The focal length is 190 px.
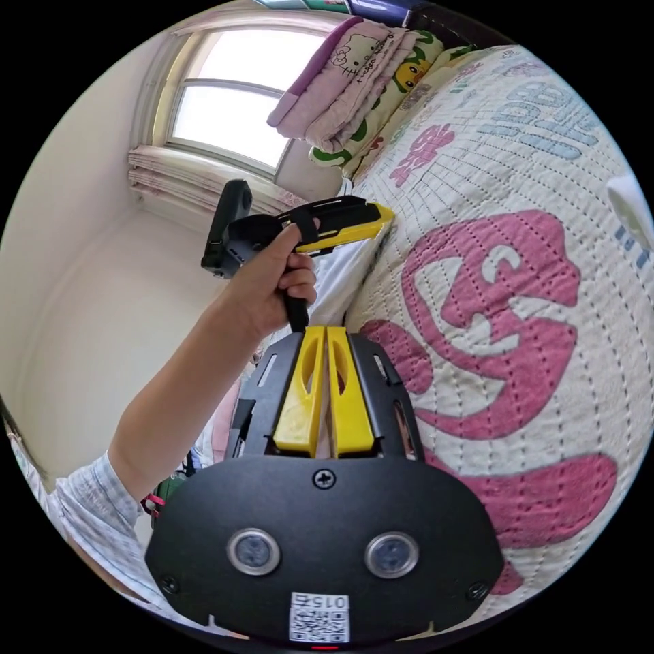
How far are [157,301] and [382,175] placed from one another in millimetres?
2155

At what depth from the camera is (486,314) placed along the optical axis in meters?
0.073

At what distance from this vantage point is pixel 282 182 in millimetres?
1401

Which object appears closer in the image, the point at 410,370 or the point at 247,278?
the point at 410,370

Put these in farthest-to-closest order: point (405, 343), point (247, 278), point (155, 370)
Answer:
point (155, 370) → point (247, 278) → point (405, 343)

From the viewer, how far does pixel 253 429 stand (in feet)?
0.206

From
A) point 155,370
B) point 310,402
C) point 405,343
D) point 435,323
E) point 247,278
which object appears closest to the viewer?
point 310,402

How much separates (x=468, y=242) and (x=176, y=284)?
2.305 metres

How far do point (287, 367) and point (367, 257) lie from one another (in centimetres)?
17.3

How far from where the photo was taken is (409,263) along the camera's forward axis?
0.479 feet

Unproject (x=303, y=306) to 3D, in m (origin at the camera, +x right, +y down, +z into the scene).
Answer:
(-0.020, -0.026, 0.189)

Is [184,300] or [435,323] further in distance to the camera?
[184,300]

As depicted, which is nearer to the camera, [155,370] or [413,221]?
[413,221]

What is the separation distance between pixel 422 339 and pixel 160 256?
2581mm

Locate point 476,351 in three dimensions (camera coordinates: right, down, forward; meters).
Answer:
(0.071, 0.009, 0.073)

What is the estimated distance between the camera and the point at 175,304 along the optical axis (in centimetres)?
158.8

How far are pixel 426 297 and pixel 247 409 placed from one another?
12.3 centimetres

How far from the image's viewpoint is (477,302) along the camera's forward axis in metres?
0.080

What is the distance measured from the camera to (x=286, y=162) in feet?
4.072

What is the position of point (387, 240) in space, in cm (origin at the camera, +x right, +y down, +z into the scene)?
(7.3, -10.5, 19.8)

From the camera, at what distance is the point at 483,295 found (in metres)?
0.077

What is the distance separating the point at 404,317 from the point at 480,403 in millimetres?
82

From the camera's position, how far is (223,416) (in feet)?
2.186
